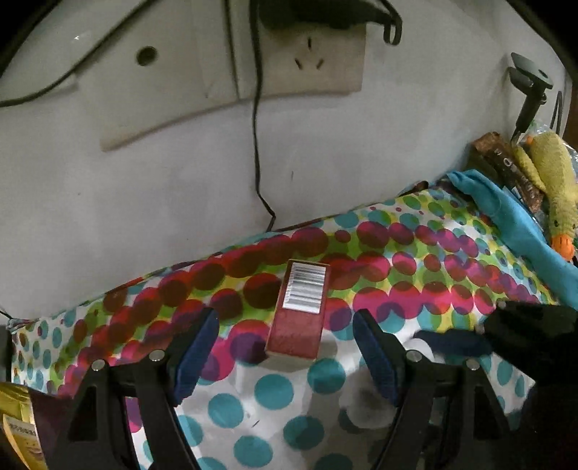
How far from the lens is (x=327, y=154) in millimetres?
158

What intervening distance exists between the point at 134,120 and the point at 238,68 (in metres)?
0.063

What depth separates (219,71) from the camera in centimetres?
8.4

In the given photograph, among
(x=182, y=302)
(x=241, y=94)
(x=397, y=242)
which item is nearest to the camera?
(x=241, y=94)

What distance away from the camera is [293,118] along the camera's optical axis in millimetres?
125

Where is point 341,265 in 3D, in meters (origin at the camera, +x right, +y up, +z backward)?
(0.045, -0.013, -0.173)

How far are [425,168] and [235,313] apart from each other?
0.847 feet

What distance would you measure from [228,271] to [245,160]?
8.7 centimetres

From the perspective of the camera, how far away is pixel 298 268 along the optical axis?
0.139m

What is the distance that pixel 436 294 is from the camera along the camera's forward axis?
0.149m

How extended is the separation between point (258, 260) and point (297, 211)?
0.054 meters

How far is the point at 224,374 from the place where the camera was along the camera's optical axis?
125 mm

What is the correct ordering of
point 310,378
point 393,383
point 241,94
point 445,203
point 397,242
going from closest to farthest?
point 393,383 < point 241,94 < point 310,378 < point 397,242 < point 445,203

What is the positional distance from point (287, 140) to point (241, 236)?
90mm

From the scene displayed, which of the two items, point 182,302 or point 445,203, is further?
point 445,203

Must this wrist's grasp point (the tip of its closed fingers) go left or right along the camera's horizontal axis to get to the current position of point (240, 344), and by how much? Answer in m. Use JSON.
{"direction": "left", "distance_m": 0.030}

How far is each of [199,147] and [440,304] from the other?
20.8 centimetres

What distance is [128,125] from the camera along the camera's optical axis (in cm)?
8.5

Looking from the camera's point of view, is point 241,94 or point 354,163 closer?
point 241,94

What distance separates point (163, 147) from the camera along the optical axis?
0.106m

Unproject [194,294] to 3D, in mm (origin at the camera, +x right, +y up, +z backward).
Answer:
(-71, -36, -161)

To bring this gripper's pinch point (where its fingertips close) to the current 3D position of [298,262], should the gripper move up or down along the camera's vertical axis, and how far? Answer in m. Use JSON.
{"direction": "up", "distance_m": 0.026}

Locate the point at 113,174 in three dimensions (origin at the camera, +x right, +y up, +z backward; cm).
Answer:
(-10.6, 4.6, -10.1)

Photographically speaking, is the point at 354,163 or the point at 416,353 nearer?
the point at 416,353

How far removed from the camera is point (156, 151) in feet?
0.349

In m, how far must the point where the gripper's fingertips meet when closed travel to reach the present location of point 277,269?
0.046

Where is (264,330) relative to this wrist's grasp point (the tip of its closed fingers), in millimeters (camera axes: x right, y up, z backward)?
(-14, -21, -13)
